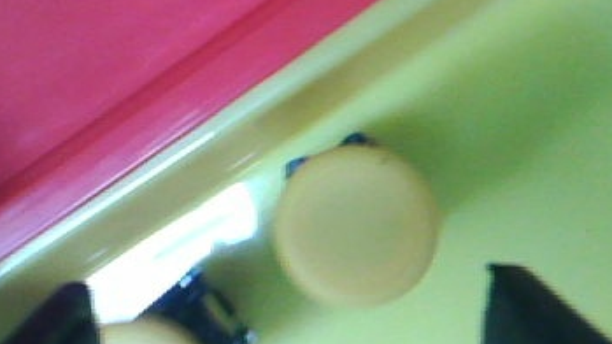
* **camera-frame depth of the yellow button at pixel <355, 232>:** 202 mm.
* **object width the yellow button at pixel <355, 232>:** 39 mm.
